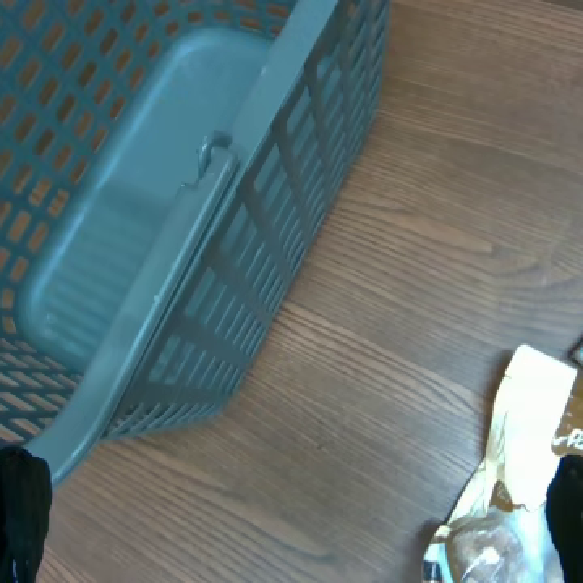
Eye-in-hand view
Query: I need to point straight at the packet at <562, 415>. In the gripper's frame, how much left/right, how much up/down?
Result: It's 0.184 m to the right and 0.160 m down.
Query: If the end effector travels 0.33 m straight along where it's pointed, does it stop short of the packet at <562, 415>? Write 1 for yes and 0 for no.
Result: 0
